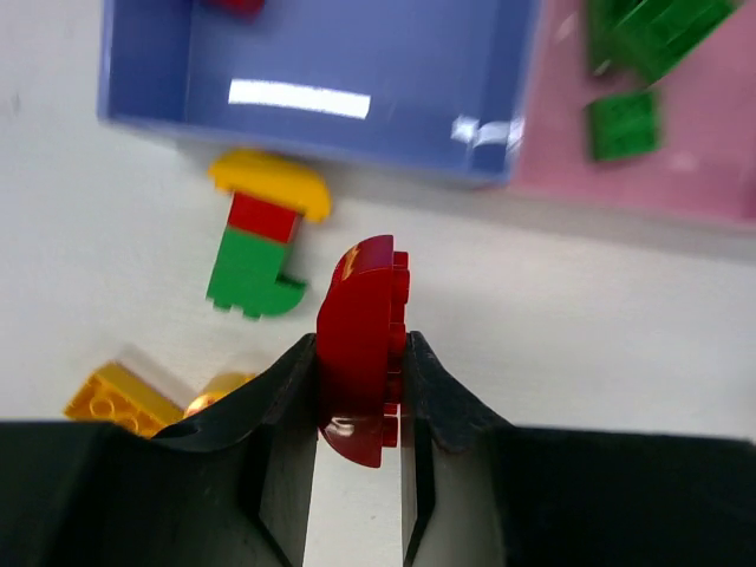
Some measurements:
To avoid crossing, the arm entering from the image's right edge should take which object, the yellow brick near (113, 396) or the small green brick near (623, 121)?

the small green brick

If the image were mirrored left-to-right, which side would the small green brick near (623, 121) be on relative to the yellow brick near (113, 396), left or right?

left

